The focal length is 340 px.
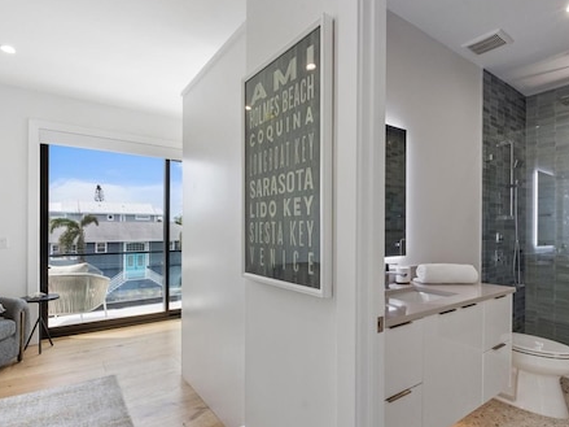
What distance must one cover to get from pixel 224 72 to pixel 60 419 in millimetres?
2426

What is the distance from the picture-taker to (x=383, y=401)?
1109 mm

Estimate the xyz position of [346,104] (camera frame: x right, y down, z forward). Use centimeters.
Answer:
(21, -36, 116)

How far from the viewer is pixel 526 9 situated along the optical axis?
2217 millimetres

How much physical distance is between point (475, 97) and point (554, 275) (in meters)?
1.85

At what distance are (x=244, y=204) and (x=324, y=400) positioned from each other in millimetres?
961

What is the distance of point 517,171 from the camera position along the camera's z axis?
3.26 meters

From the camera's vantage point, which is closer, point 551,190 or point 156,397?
point 156,397

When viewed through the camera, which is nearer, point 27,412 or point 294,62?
point 294,62

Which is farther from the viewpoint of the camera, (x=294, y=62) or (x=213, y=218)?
(x=213, y=218)

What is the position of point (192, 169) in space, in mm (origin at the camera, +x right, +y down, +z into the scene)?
(-703, -328, 2614)

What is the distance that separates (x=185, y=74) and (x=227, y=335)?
2.55 m

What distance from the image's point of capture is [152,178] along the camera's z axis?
15.0ft

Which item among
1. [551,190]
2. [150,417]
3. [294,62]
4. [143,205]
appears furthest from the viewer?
[143,205]

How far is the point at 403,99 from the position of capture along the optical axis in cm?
237

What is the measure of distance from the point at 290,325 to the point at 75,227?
146 inches

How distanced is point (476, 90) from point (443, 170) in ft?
2.74

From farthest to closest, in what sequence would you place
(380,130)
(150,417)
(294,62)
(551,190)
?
(551,190), (150,417), (294,62), (380,130)

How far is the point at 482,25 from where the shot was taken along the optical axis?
2.37 metres

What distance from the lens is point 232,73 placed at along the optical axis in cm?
205

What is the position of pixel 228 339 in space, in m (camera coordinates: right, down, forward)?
(-0.34, 0.77, 2.01)

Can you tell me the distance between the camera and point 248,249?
1667 mm

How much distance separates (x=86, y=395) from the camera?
7.87ft
